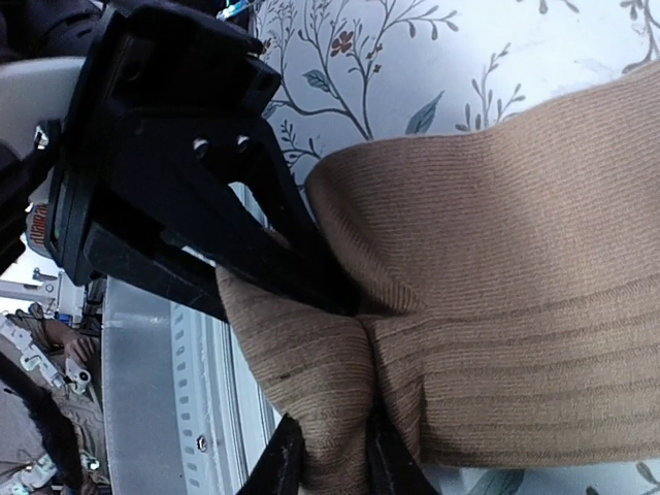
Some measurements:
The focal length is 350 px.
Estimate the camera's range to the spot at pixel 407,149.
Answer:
The spot at pixel 407,149 sits about 9.1 cm away.
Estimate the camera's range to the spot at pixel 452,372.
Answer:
The spot at pixel 452,372 sits about 7.7 cm away.
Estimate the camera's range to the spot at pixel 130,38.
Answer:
The spot at pixel 130,38 sits about 6.6 cm away.
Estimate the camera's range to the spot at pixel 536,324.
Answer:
The spot at pixel 536,324 sits about 6.7 cm away.
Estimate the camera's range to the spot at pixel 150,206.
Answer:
The spot at pixel 150,206 sits about 7.9 cm away.
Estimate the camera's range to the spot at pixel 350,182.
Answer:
The spot at pixel 350,182 sits about 9.7 cm away.
